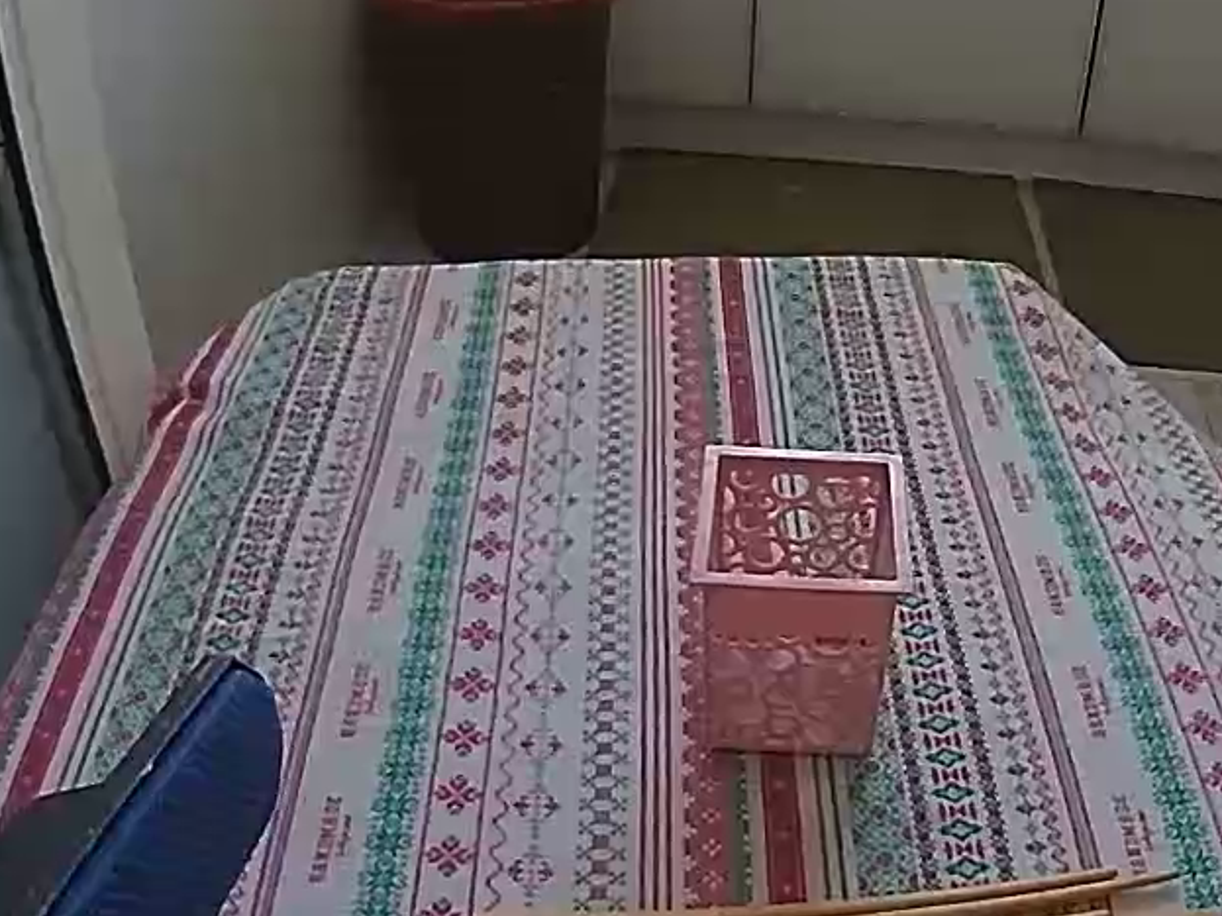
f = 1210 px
How much jaw opening does the pink latticed holder at (x=793, y=605) require? Tell me briefly.
Something like 0.074 metres.
So how long's the pink latticed holder at (x=793, y=605)? Tell me briefly.
That's around 0.121 metres.
Let me know the depth of the pink latticed holder at (x=793, y=605). Tell me briefly.
Its depth is about 0.419 metres.
